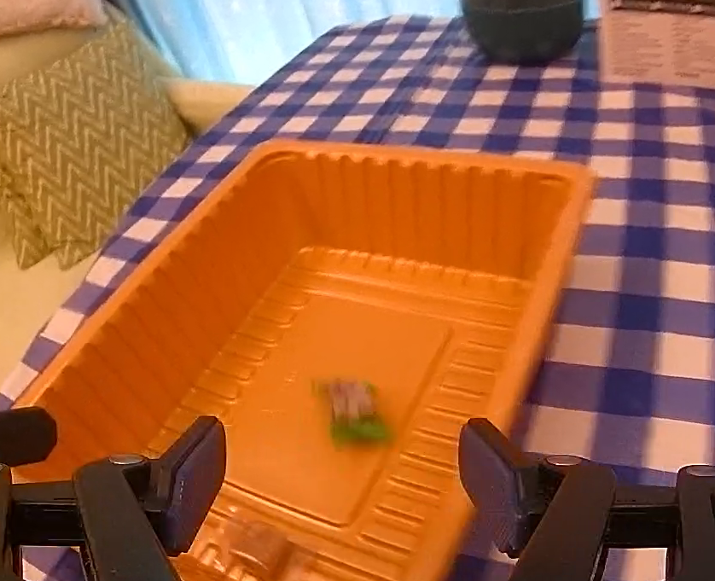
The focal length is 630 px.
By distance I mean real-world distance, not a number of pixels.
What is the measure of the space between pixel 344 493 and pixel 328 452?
0.026 metres

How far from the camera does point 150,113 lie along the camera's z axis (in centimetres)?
119.8

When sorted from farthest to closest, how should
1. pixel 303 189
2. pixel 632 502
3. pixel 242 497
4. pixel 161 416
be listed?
pixel 303 189
pixel 161 416
pixel 242 497
pixel 632 502

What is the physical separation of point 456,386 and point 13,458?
20.8cm

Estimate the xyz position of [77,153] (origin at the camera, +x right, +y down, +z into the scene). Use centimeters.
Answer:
(-53.0, -25.7, 110.8)

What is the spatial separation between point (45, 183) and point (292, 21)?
0.564 meters

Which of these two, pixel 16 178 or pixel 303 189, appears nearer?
pixel 303 189

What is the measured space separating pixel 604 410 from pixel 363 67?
0.481 metres

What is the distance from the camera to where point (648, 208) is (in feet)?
1.227

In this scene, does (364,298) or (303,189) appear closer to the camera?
(364,298)

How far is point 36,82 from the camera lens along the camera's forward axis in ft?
3.551

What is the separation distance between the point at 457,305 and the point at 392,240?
0.063 metres

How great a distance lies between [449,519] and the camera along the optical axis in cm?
19.1

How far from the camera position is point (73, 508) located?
0.082 meters

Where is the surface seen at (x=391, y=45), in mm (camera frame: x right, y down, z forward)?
(39, -277, 688)

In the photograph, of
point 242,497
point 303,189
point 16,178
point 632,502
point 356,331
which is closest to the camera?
point 632,502

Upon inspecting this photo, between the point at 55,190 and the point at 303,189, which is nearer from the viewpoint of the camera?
the point at 303,189

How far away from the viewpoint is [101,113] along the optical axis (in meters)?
1.133

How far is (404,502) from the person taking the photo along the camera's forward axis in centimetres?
26.9

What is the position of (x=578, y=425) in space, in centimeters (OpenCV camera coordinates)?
(10.2, 6.2, 27.7)

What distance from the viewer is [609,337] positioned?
1.021 feet

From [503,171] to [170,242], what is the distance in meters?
0.187

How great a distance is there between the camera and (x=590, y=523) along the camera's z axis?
76 mm
